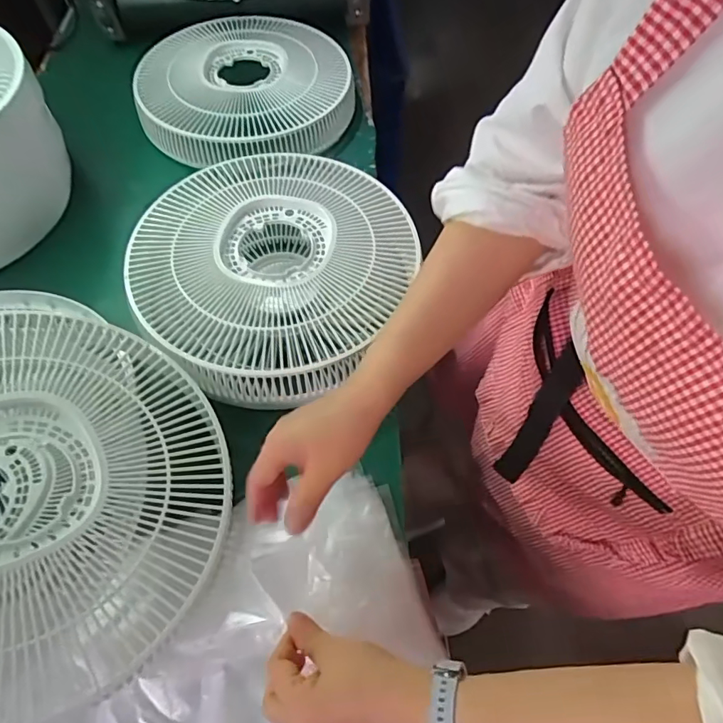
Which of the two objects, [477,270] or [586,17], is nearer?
[586,17]

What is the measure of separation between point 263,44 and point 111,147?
32.8 cm

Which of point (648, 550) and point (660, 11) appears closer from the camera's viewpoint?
point (660, 11)

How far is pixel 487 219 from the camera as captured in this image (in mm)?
350

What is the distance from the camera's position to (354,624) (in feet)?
1.40

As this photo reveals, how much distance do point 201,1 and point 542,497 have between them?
3.287ft

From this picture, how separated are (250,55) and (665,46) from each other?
0.83m

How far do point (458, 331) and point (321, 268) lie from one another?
24.3 cm

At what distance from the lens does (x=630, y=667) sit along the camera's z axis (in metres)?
0.33

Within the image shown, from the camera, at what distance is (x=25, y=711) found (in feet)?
1.34

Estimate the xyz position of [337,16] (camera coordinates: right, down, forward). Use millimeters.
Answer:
(-46, -668, 973)

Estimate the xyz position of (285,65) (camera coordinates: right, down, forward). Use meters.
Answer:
(-0.125, -0.484, 0.823)

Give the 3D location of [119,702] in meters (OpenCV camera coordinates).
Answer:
(-0.199, 0.281, 0.414)

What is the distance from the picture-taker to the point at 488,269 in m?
0.38

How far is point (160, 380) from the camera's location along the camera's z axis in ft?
1.65

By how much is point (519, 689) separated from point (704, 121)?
13.59 inches

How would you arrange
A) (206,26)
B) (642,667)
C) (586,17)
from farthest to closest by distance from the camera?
1. (206,26)
2. (642,667)
3. (586,17)

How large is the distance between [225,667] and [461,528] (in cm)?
57.6

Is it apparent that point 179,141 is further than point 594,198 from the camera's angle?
Yes

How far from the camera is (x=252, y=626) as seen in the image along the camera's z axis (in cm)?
42.2

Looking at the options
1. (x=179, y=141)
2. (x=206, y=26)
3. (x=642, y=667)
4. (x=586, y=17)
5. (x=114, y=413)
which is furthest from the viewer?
(x=206, y=26)

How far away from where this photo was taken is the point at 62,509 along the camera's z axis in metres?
0.41

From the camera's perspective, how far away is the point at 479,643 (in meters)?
1.12
